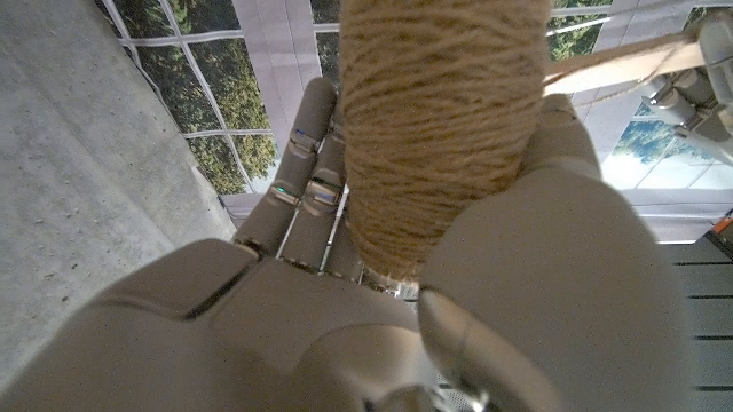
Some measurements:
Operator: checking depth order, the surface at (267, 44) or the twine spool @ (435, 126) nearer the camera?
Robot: twine spool @ (435, 126)
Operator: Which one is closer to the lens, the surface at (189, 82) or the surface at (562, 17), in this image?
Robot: surface at (562, 17)
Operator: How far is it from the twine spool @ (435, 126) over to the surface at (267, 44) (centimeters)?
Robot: 61.1
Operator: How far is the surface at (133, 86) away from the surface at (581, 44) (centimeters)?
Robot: 100.8
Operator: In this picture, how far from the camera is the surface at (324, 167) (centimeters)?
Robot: 10.9
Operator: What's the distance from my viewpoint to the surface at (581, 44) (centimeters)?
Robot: 51.3
